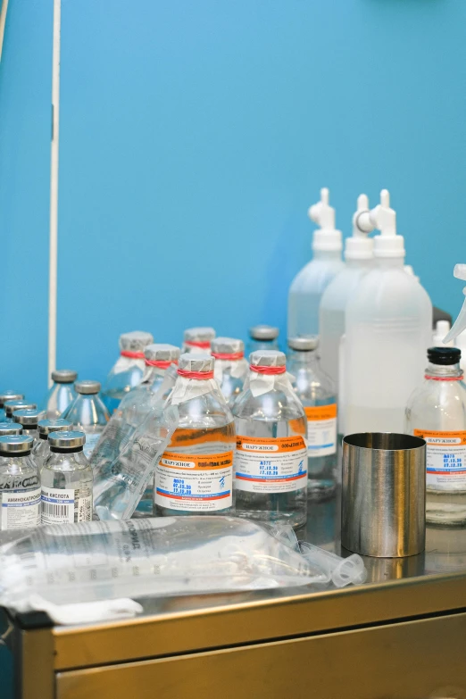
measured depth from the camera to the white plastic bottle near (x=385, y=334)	149 centimetres
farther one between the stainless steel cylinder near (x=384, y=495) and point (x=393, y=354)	Point (x=393, y=354)
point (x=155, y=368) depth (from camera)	139 centimetres
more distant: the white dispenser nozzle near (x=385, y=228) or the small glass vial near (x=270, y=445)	The white dispenser nozzle
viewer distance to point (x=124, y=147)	158 centimetres
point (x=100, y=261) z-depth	158 centimetres
